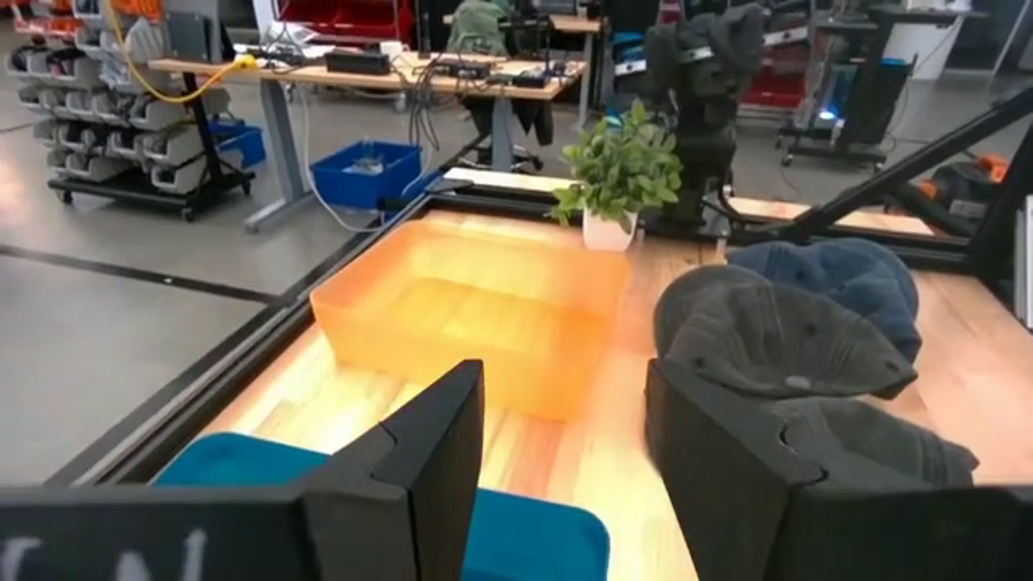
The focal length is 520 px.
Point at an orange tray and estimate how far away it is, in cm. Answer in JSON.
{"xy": [468, 315], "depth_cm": 55.3}
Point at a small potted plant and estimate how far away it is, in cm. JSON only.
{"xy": [617, 175], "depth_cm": 60.4}
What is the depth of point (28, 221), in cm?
271.0
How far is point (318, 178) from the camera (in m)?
2.895
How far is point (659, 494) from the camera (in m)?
0.370
